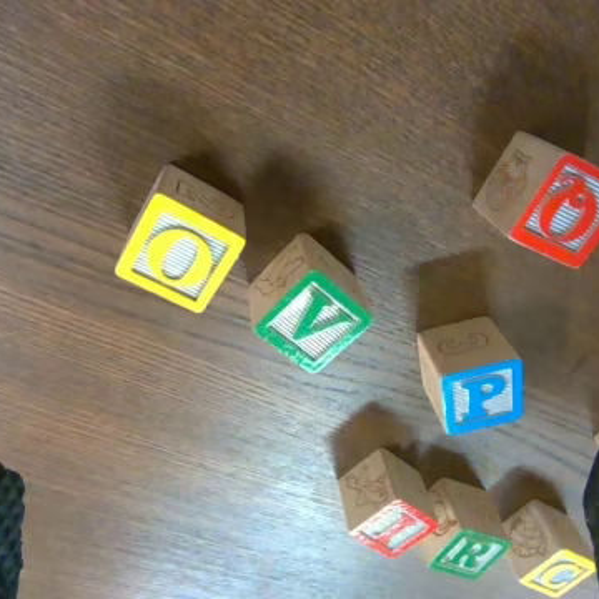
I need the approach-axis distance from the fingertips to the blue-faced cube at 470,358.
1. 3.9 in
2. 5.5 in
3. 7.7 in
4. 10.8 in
1.
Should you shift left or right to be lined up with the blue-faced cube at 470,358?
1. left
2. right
2.
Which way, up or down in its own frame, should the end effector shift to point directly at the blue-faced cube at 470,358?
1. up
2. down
2.
